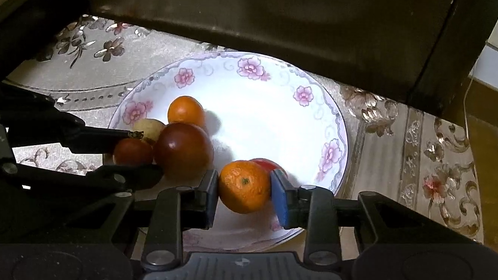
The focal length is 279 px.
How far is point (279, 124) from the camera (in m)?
0.23
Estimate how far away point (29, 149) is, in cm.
21.2
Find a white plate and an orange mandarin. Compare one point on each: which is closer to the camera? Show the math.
White plate: at (317, 106), depth ≈ 21.5 cm
Orange mandarin: at (244, 186), depth ≈ 12.5 cm
Depths: 12.5 < 21.5
Closer: orange mandarin
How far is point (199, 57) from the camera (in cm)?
24.9
